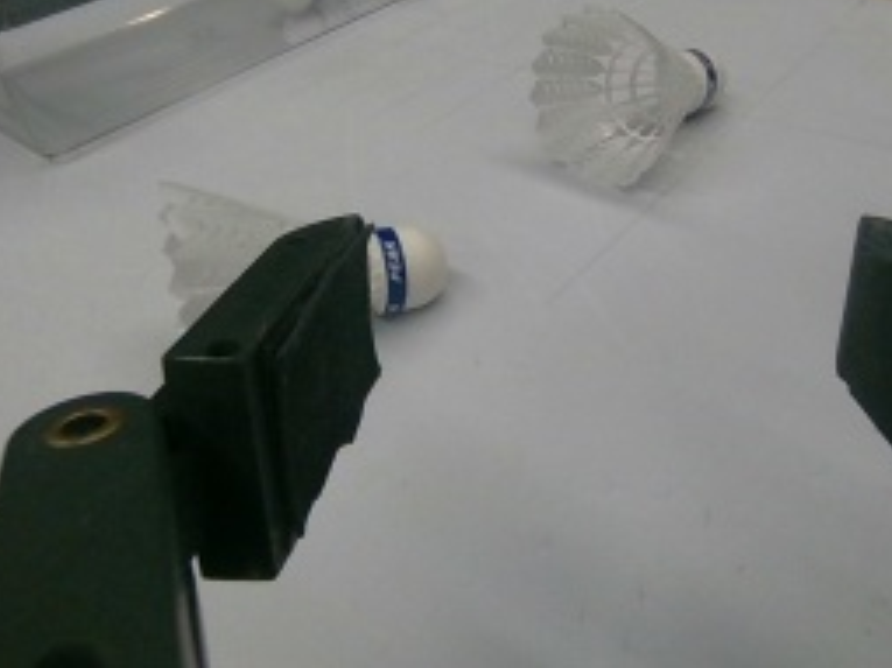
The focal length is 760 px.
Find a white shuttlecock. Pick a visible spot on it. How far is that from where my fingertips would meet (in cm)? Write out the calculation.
Where the fingertips would meet: at (607, 292), depth ~ 11.2 cm
White shuttlecock: at (617, 89), depth ~ 28.0 cm
Forward = object depth - fingertip depth = 28.0 - 11.2 = 16.8 cm
Right of the fingertips ~ 1.7 cm
Down from the fingertips ~ -6.5 cm
Distance = sqrt(forward**2 + right**2 + down**2) = sqrt(16.8**2 + 1.7**2 + (-6.5)**2) = 18.1 cm
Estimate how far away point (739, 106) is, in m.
0.318
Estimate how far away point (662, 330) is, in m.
0.215
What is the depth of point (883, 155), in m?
0.276
